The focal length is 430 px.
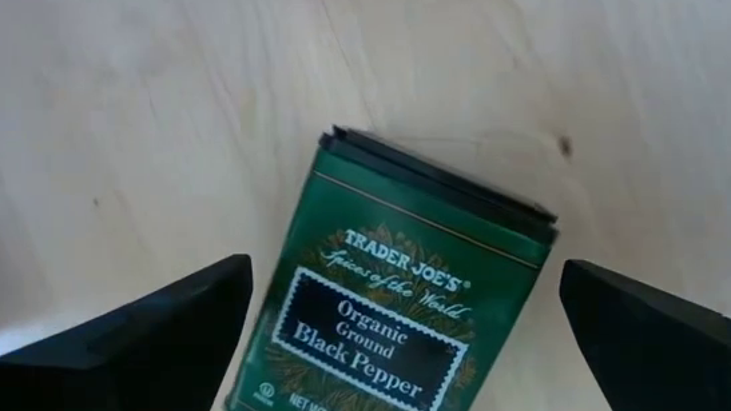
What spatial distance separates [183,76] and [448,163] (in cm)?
8.8

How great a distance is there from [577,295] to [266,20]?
11.3 cm

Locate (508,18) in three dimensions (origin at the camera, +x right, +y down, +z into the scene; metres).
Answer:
(0.037, -0.049, 0.113)

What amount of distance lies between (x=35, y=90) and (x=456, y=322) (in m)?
0.165

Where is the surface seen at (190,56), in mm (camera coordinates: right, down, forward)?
(-56, -47, 137)

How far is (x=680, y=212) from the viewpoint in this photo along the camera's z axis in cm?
10.8

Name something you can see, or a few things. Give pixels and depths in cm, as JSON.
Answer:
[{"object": "dark green rectangular spice tin", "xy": [396, 314], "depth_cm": 9.7}]

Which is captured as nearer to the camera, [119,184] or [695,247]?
[695,247]

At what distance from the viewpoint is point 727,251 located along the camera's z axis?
0.349 ft

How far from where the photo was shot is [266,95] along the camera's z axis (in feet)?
0.433

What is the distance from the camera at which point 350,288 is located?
98mm

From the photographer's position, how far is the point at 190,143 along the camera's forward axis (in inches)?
5.53

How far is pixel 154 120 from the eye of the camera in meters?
0.143

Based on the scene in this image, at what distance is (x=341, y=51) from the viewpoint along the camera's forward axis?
0.125 meters

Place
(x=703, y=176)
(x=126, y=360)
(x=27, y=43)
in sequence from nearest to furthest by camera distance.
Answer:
(x=126, y=360)
(x=703, y=176)
(x=27, y=43)

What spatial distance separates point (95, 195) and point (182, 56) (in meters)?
0.059

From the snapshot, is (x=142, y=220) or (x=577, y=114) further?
(x=142, y=220)

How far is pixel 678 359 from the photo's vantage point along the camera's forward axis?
6.8 cm
